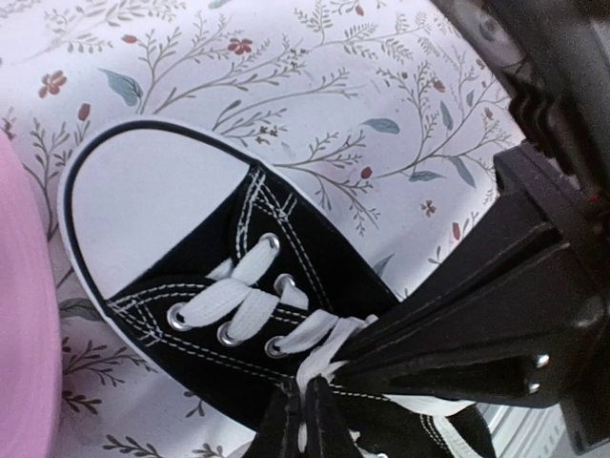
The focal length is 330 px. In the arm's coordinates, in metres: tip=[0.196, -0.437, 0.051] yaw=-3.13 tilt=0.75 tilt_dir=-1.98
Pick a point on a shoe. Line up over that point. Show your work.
Shoe: pixel (219, 250)
Spot straight below the gripper: (268, 363)
Error right in the image ≈ -0.025 m
Error up in the image ≈ 0.044 m
Image right, in the arm's axes = (cos(yaw), sin(yaw)) = (cos(-3.13), sin(-3.13)) = (-1.000, -0.012)
Image up, in the arm's axes = (-sin(yaw), cos(yaw)) = (0.012, -1.000)
Move = error right * image right + error up * image up = -0.025 * (-1.000, -0.012) + 0.044 * (0.012, -1.000) = (0.026, -0.044) m
New position = tip + move = (0.196, -0.437) + (0.026, -0.044) = (0.222, -0.481) m
Distance to move = sqrt(0.026^2 + (-0.044)^2) = 0.051 m
Lined up to begin with (within 0.02 m)? 0.051 >= 0.02, so no
